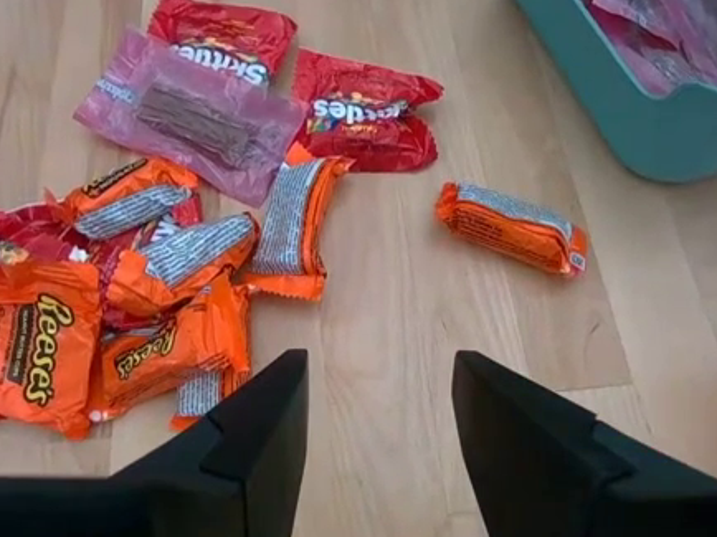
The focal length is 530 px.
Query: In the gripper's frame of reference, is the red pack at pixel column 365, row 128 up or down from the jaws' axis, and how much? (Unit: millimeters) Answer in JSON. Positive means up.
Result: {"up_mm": 30}
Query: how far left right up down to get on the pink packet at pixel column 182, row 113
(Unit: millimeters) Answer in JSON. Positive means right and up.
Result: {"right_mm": -92, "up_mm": 37}
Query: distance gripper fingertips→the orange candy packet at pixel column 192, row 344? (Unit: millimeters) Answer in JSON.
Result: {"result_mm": 124}
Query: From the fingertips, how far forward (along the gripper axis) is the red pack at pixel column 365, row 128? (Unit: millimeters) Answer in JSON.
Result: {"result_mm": 188}
